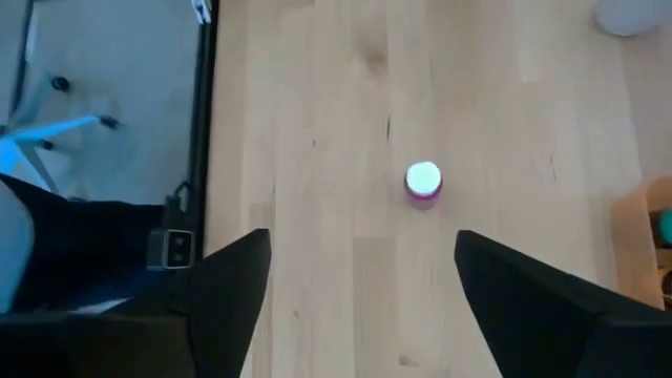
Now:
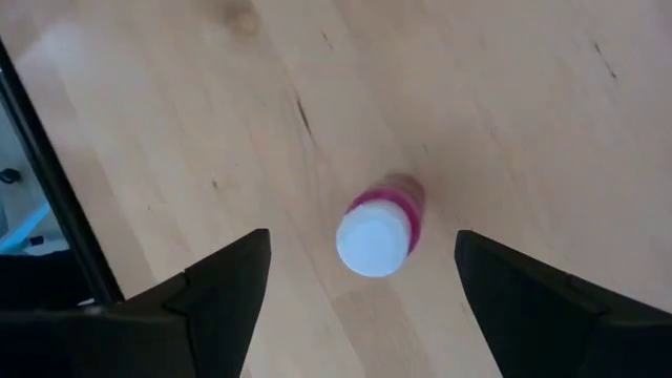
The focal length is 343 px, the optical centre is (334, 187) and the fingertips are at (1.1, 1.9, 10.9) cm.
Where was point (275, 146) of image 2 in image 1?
[364, 137]
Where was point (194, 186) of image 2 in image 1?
[300, 140]
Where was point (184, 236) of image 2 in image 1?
[276, 166]
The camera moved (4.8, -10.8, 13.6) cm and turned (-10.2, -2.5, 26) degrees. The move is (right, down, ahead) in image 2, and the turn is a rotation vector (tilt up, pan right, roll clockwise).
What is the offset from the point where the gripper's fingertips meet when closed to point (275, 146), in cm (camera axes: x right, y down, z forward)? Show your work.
Match in image 1: (364, 137)
Lens distortion: small
Without the rotation = (364, 137) rotated by (10.2, 2.5, -26) degrees = (340, 62)
Parallax in y = 62 − 146 = -84 px
Pixels from centre = 62 − 187 = -125 px
Depth = (focal length × move down − pixels from centre × move ahead) ÷ parallax = (343 × (-10.8) − (-125) × 13.6) ÷ (-84) = (-3704.4 − (-1700)) ÷ (-84) = -2004.4 ÷ (-84) = 23.9 cm
Right of the camera = (x − centre x) × depth ÷ focal length = (275 − 334) × 23.9 ÷ 343 = -4.1 cm
Down from the camera = (y − centre y) × depth ÷ focal length = (146 − 187) × 23.9 ÷ 343 = -2.9 cm
Offset = (right, down, depth) − fingertips = (-4.1, -2.9, 23.9) − (1.1, 1.9, 10.9) = (-5.2, -4.8, 13.0) cm
Between the fingers? no
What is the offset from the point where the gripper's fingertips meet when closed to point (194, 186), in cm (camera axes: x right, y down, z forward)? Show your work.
Match in image 1: (300, 140)
Lens distortion: small
Without the rotation = (300, 140) rotated by (10.2, 2.5, -26) degrees = (282, 95)
Parallax in y = 95 − 186 = -91 px
Pixels from centre = 95 − 187 = -92 px
Depth = (focal length × move down − pixels from centre × move ahead) ÷ parallax = (343 × (-10.8) − (-92) × 13.6) ÷ (-91) = (-3704.4 − (-1251.2)) ÷ (-91) = -2453.2 ÷ (-91) = 27.0 cm
Right of the camera = (x − centre x) × depth ÷ focal length = (194 − 334) × 27.0 ÷ 343 = -11.0 cm
Down from the camera = (y − centre y) × depth ÷ focal length = (186 − 187) × 27.0 ÷ 343 = -0.1 cm
Offset = (right, down, depth) − fingertips = (-11.0, -0.1, 27.0) − (1.1, 1.9, 10.9) = (-12.1, -2.0, 16.1) cm
Between the fingers? no
